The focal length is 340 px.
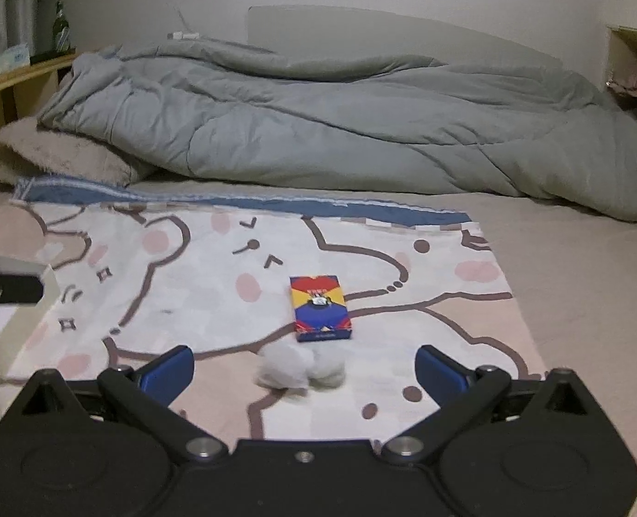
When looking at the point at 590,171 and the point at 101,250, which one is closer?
the point at 101,250

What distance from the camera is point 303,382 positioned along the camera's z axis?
0.29m

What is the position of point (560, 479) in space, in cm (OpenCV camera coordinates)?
(4.2, 3.7, 3.8)

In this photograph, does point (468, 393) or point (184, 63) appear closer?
point (468, 393)

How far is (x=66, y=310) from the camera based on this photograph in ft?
1.19

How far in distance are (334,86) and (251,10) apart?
0.51m

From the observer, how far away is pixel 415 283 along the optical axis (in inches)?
17.29

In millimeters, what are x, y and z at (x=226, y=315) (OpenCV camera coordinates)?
(-104, 64, 379)

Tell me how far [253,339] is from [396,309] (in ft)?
0.55

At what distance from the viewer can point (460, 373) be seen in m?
0.10

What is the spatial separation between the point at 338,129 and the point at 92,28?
1150 millimetres

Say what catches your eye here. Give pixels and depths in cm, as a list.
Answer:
- grey duvet [346, 128]: 66.6 cm
- bear-print blanket [217, 294]: 40.5 cm
- small white fluffy toy [300, 368]: 29.1 cm
- beige pillow [61, 160]: 56.8 cm

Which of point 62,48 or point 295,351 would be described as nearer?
point 295,351

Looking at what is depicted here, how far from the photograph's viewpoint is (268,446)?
0.183 ft

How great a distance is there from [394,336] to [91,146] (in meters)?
0.72

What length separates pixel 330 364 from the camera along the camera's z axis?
11.68 inches

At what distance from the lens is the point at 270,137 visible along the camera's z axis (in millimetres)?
663

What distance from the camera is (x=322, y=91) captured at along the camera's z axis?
0.73 metres
